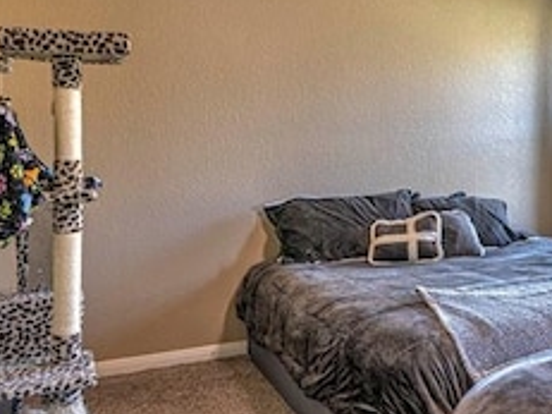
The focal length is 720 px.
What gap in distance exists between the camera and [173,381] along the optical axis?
3.84 metres

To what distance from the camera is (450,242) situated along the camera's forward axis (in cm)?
379

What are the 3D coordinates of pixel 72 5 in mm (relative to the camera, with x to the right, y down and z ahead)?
(-990, -1031, 3970)

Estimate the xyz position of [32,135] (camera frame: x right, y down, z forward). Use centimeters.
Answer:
(-117, -36, 395)

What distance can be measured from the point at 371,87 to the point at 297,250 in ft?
3.82

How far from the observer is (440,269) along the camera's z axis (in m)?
3.46

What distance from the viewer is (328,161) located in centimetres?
433

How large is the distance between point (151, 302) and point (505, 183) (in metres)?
2.33

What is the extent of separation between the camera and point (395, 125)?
14.5ft

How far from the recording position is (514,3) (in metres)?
4.59

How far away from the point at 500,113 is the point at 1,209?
3.33 meters

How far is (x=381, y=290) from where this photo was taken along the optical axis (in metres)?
2.99

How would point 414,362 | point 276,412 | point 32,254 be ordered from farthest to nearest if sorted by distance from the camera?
point 32,254 > point 276,412 > point 414,362

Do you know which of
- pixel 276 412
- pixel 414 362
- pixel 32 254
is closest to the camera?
pixel 414 362

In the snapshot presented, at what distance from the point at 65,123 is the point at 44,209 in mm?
1638

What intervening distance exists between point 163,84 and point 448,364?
2434 millimetres

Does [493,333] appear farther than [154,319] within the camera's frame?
No

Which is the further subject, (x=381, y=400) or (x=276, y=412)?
(x=276, y=412)

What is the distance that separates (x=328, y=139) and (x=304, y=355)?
172 centimetres

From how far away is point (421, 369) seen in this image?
226 cm

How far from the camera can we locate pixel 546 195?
475 cm

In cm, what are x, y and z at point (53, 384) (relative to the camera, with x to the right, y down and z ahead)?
(-61, 51, 227)

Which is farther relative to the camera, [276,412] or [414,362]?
[276,412]
